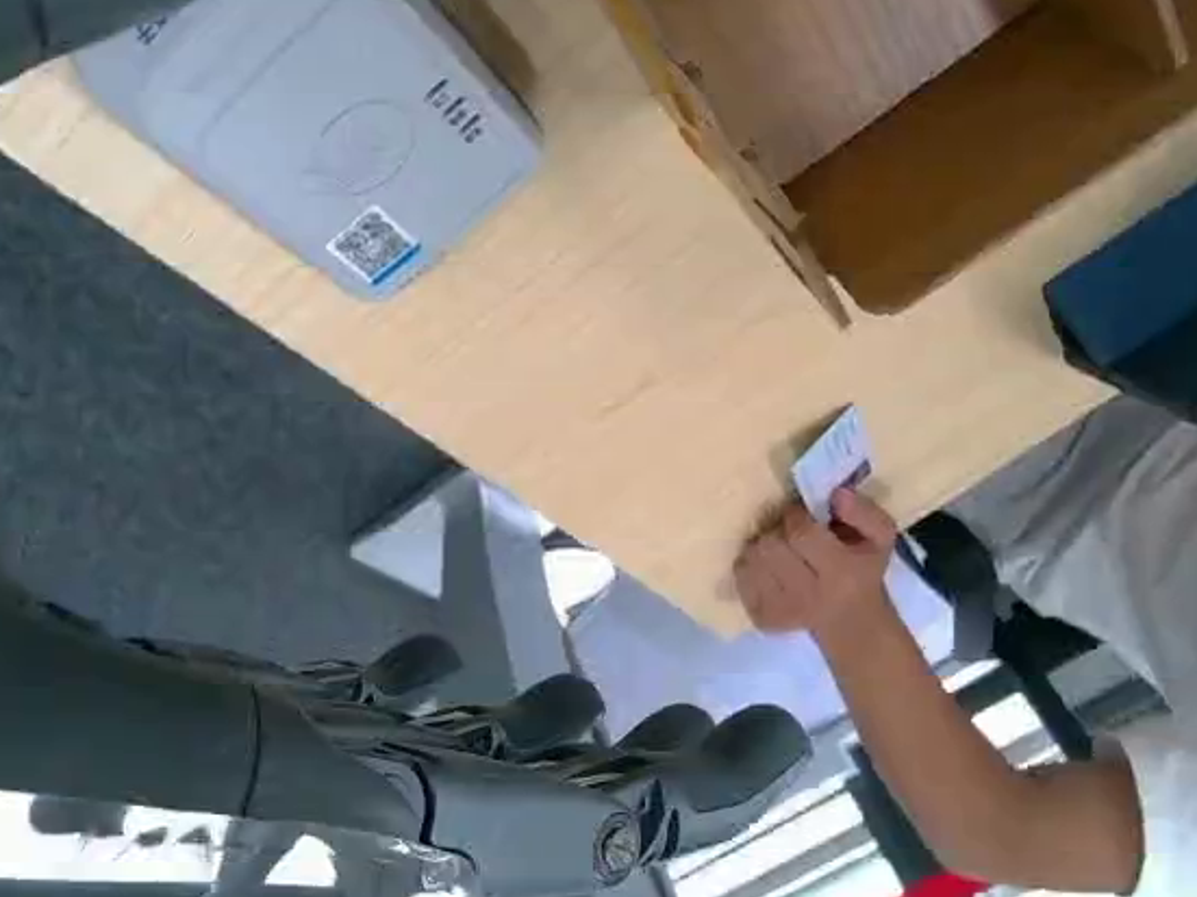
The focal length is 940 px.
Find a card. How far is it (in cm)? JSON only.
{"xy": [830, 463], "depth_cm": 56.1}
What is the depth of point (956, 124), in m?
0.261
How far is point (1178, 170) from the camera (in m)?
0.472
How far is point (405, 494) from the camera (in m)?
1.651
